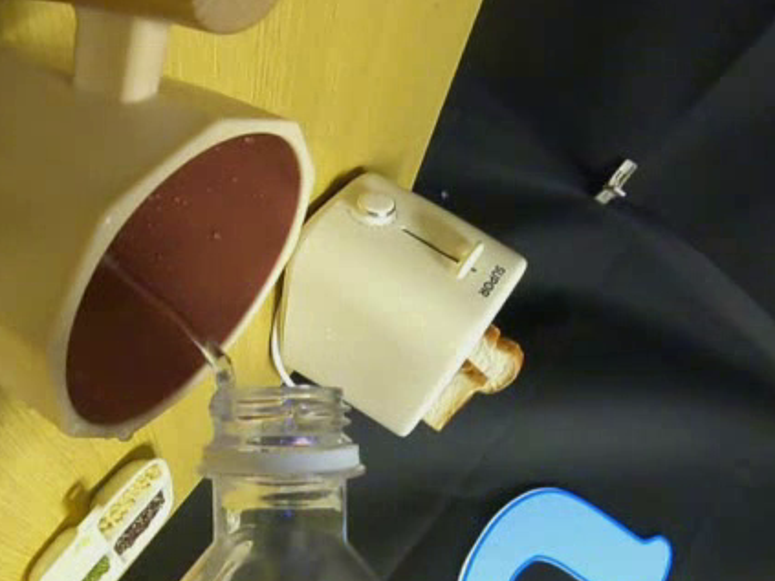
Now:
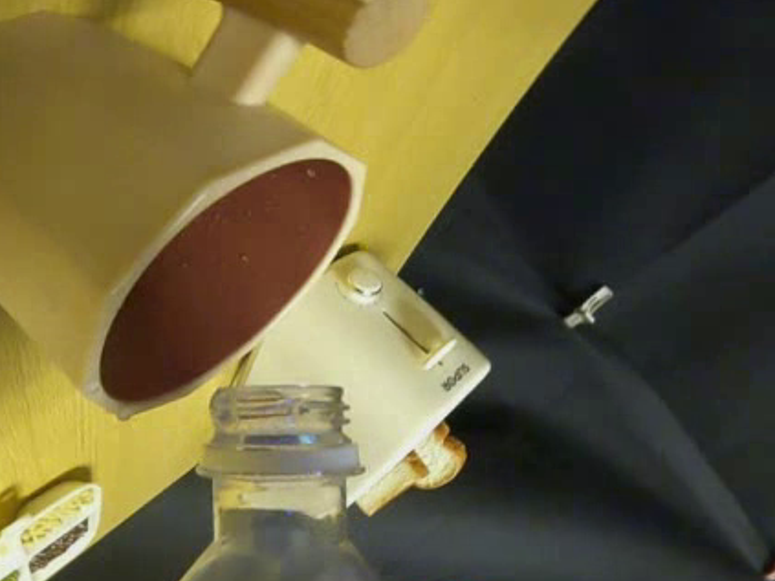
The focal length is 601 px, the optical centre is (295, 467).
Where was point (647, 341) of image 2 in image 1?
[682, 207]
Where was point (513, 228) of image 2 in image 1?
[520, 115]
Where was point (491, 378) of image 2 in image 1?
[531, 273]
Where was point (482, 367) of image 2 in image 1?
[518, 265]
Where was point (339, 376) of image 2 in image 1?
[374, 306]
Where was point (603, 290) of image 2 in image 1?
[627, 163]
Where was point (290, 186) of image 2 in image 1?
[237, 156]
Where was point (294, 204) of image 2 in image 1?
[249, 171]
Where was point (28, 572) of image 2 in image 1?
[116, 555]
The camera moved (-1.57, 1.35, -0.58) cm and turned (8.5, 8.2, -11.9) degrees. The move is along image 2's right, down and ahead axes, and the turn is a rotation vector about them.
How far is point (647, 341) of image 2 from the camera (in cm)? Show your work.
Same point in image 1: (682, 207)
Lens distortion: too large to triangulate
Estimated depth: about 100.9 cm
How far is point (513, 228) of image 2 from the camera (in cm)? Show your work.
Same point in image 1: (520, 115)
Lens distortion: too large to triangulate
Estimated depth: about 99.5 cm
